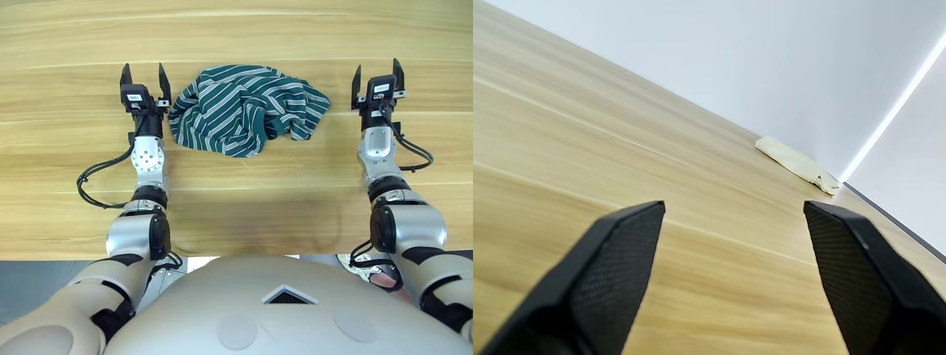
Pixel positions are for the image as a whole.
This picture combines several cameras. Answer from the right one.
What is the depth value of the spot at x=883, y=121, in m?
0.798 metres
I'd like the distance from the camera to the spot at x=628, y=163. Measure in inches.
9.2 inches
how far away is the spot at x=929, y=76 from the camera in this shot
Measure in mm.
743 millimetres
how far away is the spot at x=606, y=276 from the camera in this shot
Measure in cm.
6.0 centimetres
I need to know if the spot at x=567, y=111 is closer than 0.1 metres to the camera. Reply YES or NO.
NO
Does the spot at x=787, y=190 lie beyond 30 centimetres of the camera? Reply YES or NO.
YES
